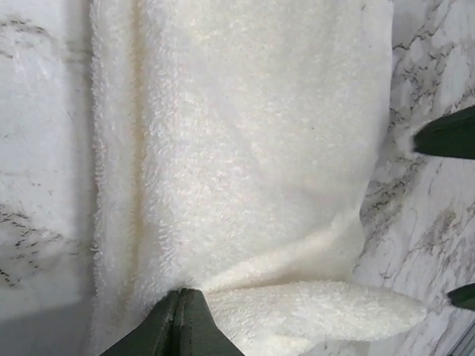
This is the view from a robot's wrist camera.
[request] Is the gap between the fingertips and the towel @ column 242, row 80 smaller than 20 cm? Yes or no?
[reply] Yes.
